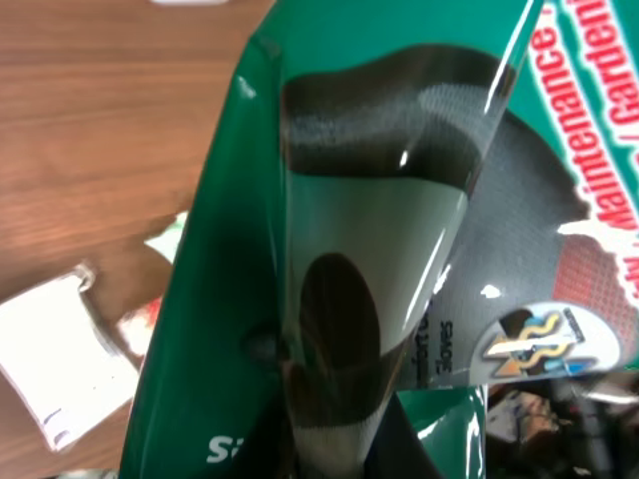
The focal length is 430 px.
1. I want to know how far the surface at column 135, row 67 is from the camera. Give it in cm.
40.3cm
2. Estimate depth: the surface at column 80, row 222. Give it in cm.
37.3cm
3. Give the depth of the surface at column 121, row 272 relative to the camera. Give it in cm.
38.7cm
